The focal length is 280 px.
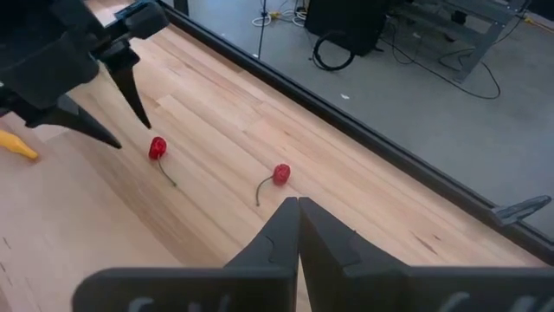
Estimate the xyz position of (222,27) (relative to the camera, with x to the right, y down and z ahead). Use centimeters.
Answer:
(-42.2, -106.3, 227.7)

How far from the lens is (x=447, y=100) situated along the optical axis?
2.13 m

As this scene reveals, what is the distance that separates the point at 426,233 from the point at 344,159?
132 mm

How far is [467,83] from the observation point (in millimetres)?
2325

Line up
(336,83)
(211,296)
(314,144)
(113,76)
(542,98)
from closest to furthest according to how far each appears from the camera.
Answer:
(211,296) → (113,76) → (314,144) → (336,83) → (542,98)

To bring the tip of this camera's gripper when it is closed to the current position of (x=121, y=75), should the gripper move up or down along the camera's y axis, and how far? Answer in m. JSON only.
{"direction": "up", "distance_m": 0.091}

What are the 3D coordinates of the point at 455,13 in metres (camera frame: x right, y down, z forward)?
(1.755, -1.397, 2.687)

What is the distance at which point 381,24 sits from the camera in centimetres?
220.3

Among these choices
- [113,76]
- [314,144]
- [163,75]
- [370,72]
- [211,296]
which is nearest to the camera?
[211,296]

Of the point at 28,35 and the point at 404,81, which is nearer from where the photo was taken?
the point at 28,35

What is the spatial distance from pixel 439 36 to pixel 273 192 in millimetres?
3266

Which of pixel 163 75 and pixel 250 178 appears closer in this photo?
pixel 250 178

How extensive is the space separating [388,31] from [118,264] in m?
2.98

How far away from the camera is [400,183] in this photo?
37.0 cm

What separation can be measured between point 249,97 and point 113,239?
0.27m

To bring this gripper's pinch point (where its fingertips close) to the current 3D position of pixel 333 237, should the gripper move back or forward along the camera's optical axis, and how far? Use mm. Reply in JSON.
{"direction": "back", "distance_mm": 38}

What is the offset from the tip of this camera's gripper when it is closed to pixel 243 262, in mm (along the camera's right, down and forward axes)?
(-17, 3, -50)

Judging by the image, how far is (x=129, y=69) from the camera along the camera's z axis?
246 mm

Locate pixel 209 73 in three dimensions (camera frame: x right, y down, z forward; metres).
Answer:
(-0.107, -0.138, 0.456)

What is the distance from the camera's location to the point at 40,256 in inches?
9.72

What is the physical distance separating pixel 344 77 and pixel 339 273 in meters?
2.18

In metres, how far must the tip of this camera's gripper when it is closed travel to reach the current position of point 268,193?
0.22

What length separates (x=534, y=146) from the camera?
1.93m

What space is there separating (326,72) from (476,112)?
1.17 metres

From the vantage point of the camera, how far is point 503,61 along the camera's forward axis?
2685 millimetres

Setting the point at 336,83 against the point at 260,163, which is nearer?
the point at 260,163

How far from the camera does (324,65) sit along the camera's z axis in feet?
6.82
